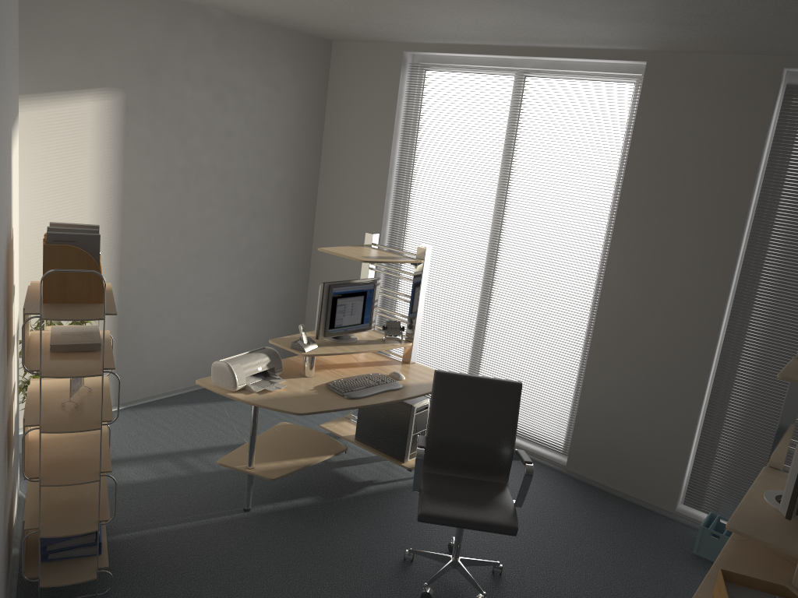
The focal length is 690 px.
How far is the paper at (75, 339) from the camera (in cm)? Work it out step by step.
Endpoints: (50, 339), (100, 338)
Physical span ≈ 24.1 cm
Apparent span = √((100 − 50)² + (339 − 338)²) = 50 px
Distance = focal length × physical span ÷ apparent span = 690 × 24.1 ÷ 50 = 332.6 cm
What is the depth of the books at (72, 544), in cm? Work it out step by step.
Endpoints: (40, 550), (97, 543)
Physical span ≈ 28.7 cm
Apparent span = √((97 − 40)² + (550 − 543)²) = 57 px
Distance = focal length × physical span ÷ apparent span = 690 × 28.7 ÷ 57 = 347.4 cm
